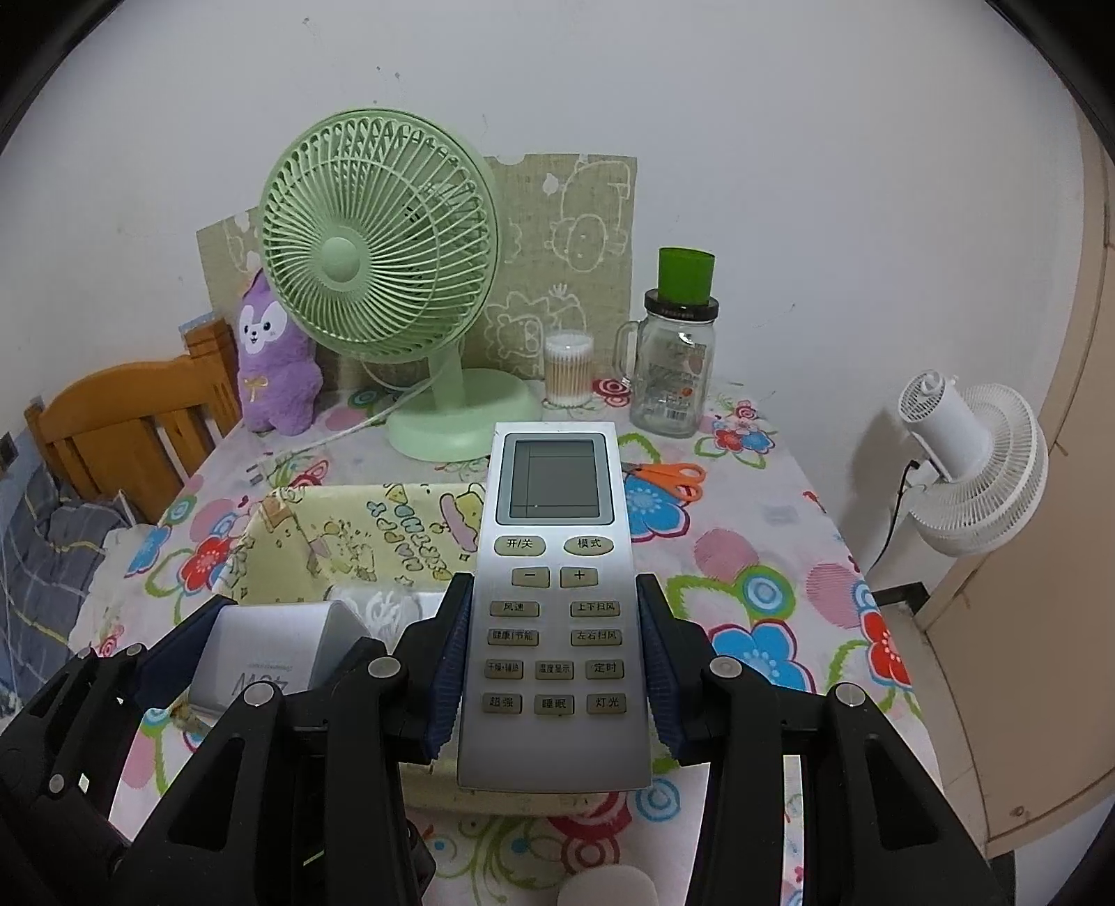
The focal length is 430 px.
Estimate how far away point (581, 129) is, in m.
0.357
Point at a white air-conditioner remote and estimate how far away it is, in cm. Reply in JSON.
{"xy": [555, 693], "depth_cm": 9.1}
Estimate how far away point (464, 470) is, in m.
0.400
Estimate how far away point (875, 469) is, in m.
0.654
